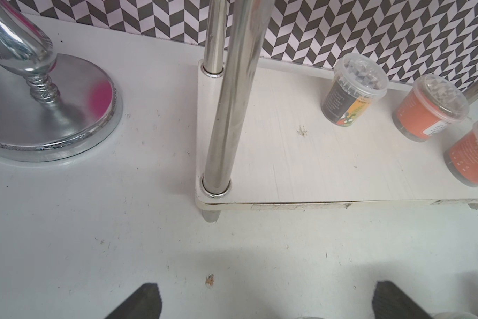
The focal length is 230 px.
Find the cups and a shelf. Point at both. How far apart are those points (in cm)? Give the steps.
Cups: pixel (353, 93), depth ≈ 28.0 cm
Shelf: pixel (299, 154), depth ≈ 28.1 cm
Gap across the image ≈ 9.4 cm
Depth gap = 28.1 - 28.0 = 0.1 cm
Distance = sqrt(gap across the image^2 + depth gap^2) = sqrt(9.4^2 + 0.1^2) = 9.4 cm
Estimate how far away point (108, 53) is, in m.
0.37
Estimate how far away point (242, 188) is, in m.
0.24
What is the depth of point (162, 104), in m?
0.35
